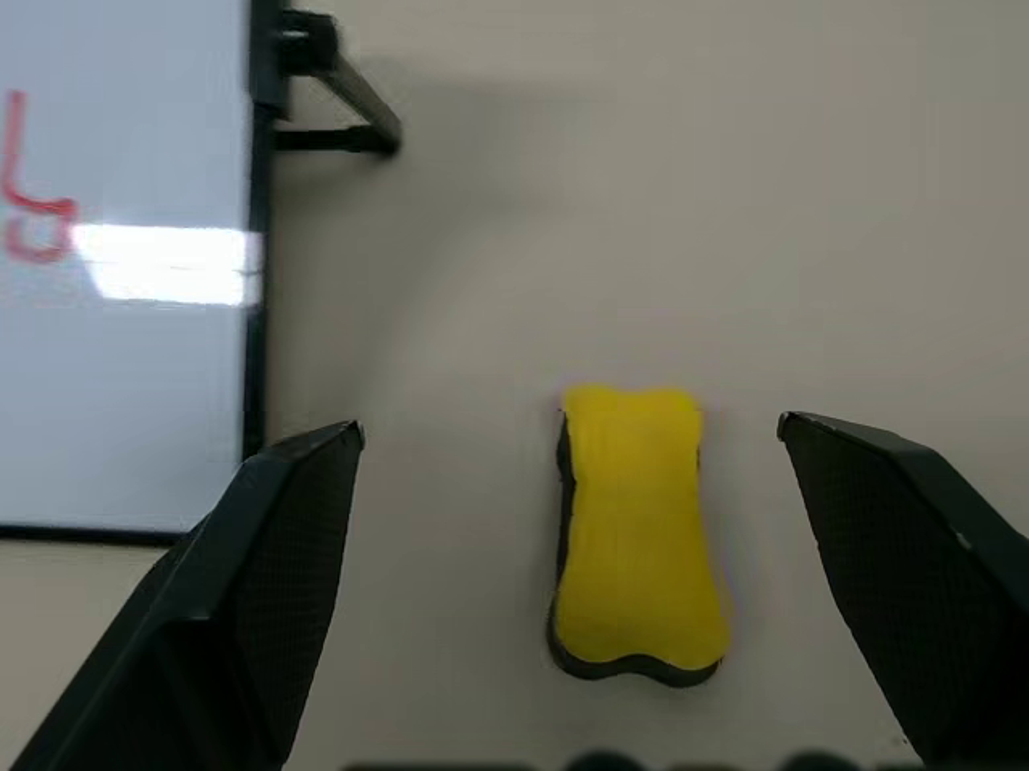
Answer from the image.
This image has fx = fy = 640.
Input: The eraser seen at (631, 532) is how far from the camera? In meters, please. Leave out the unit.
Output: 0.148
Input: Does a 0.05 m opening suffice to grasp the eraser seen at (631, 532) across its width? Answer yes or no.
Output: Yes
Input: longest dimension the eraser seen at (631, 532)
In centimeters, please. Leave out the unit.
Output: 6.8
